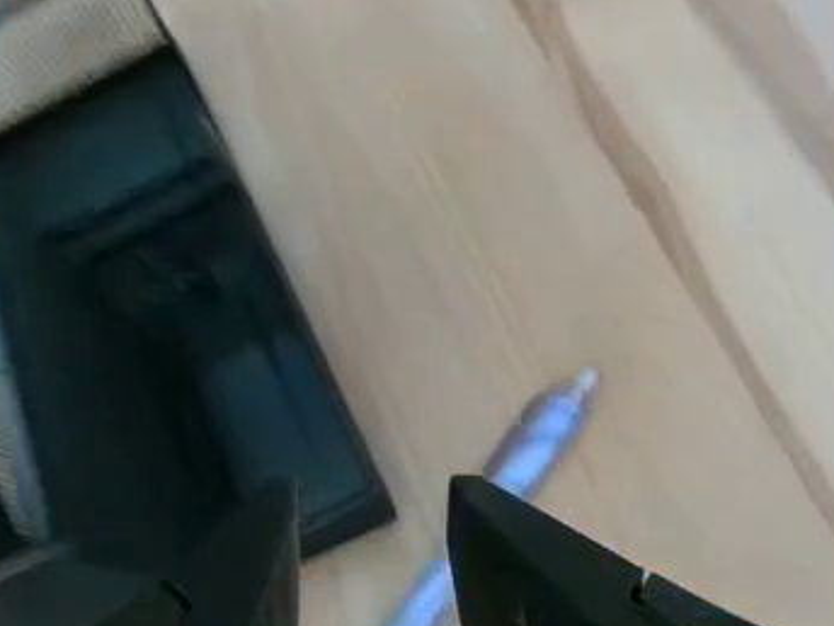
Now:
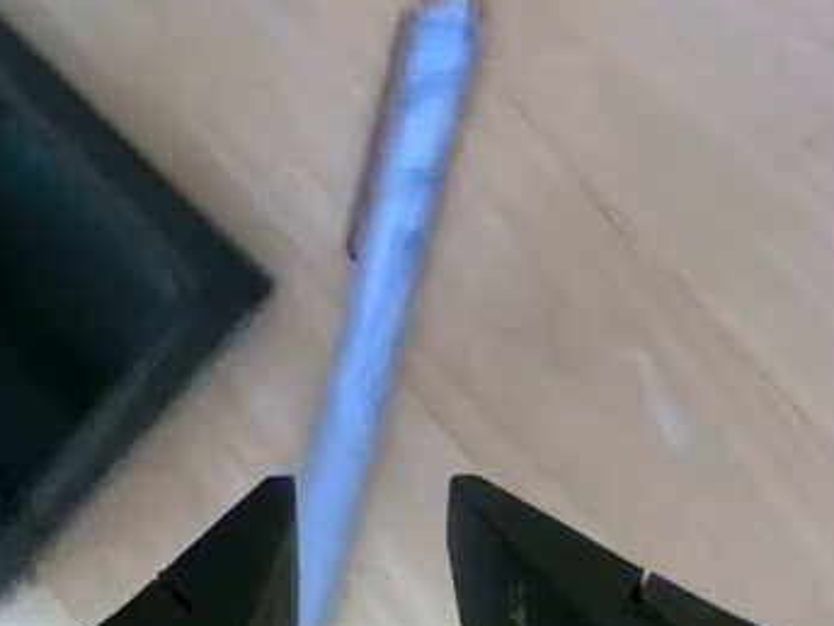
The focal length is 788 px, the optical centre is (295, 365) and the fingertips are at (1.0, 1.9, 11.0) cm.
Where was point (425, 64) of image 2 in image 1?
[544, 427]
